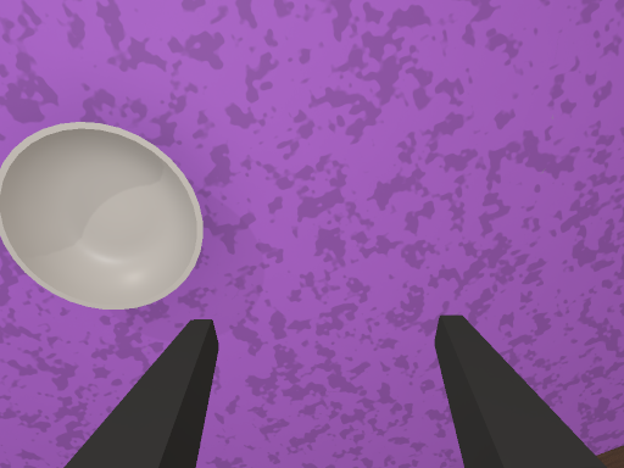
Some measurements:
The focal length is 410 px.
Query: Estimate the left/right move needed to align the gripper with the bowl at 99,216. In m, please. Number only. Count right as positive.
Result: -0.121
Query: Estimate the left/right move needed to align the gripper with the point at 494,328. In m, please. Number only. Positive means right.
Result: +0.118
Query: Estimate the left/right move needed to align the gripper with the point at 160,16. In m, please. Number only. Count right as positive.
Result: -0.077
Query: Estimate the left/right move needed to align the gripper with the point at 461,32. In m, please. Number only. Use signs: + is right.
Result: +0.069
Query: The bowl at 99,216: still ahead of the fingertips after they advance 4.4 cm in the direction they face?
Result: yep
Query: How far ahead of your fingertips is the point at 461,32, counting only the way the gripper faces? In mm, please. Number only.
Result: 142
